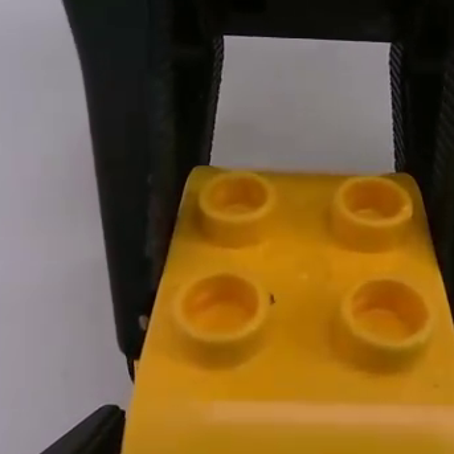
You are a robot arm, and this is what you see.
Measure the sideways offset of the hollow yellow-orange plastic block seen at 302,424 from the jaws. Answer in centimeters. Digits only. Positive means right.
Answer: 0.1
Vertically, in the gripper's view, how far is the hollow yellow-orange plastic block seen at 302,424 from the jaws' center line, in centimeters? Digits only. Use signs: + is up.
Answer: 3.6
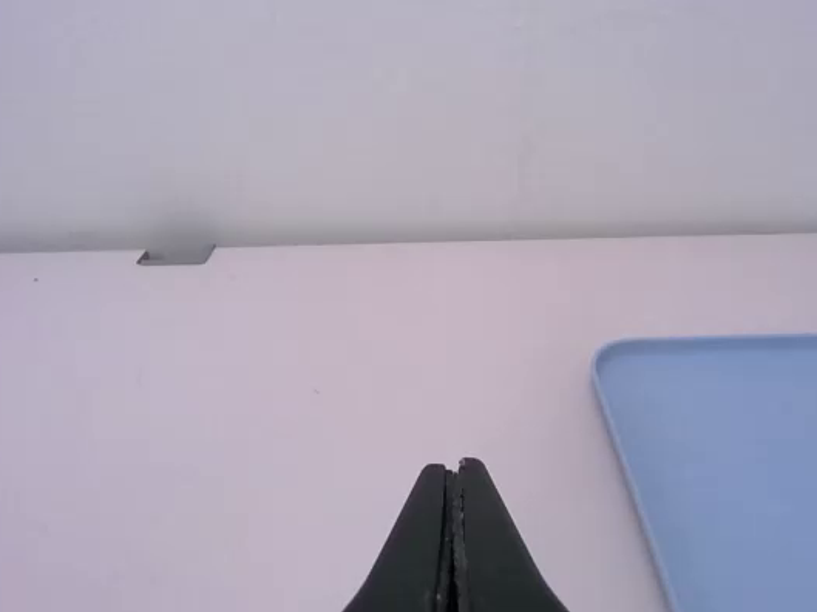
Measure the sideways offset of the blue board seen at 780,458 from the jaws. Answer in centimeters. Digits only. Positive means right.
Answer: 18.9
